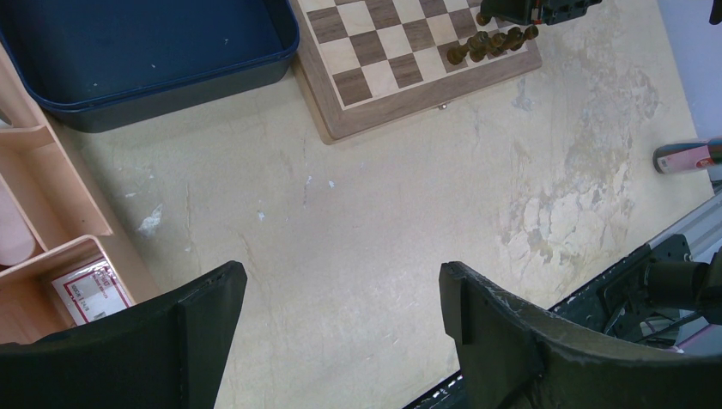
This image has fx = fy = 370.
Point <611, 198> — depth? It's roughly 19.8 inches from the lens.
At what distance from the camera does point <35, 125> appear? Approximately 9.5 inches.
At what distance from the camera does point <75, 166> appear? Point <75, 166> sits about 9.6 inches away.
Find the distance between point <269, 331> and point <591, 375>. Somewhere around 11.8 inches.
